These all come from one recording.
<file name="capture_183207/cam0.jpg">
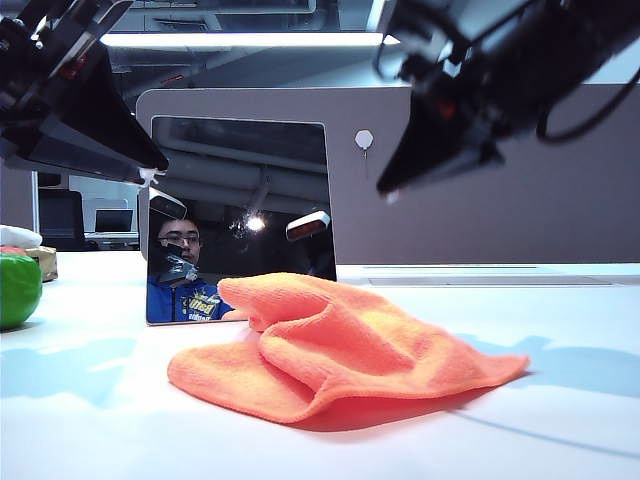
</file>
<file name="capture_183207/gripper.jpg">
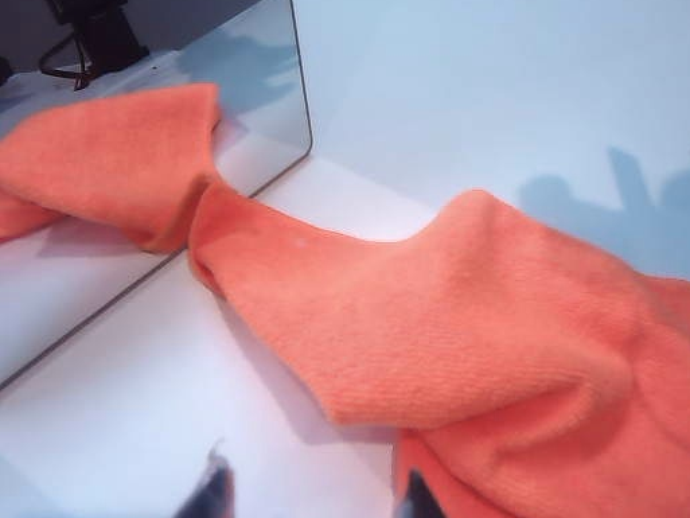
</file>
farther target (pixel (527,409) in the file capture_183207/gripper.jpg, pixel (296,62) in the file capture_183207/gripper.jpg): Pixel (296,62) in the file capture_183207/gripper.jpg
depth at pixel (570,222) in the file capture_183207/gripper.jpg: 33.1 cm
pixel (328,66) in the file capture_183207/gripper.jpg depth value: 36.7 cm
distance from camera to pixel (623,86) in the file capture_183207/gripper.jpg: 40.8 cm
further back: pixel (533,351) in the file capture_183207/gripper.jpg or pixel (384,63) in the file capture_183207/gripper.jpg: Pixel (384,63) in the file capture_183207/gripper.jpg
